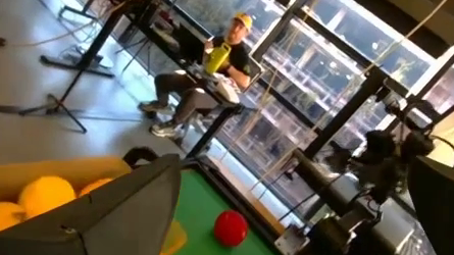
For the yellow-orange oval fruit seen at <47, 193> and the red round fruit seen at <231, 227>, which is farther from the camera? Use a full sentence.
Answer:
Looking at the yellow-orange oval fruit seen at <47, 193> and the red round fruit seen at <231, 227>, the one further back is the red round fruit.
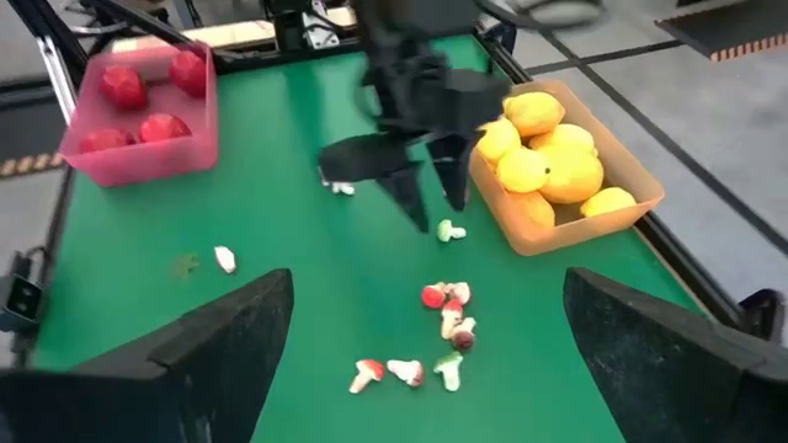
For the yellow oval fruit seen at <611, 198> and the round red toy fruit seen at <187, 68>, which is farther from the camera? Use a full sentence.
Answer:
Looking at the yellow oval fruit seen at <611, 198> and the round red toy fruit seen at <187, 68>, the one further back is the round red toy fruit.
